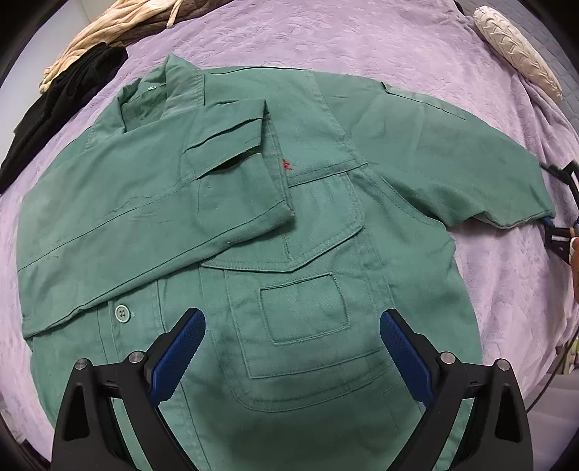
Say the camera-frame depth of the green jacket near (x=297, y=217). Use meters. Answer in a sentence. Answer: The green jacket near (x=297, y=217) is at a depth of 0.154 m.
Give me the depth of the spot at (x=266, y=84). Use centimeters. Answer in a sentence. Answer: The spot at (x=266, y=84) appears at a camera distance of 18.0 cm.
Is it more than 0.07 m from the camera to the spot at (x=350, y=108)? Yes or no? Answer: yes
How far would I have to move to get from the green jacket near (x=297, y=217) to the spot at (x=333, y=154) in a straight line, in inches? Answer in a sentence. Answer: The estimated distance from the spot at (x=333, y=154) to the green jacket near (x=297, y=217) is 2.4 in.
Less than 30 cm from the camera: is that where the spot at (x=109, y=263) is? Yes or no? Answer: yes
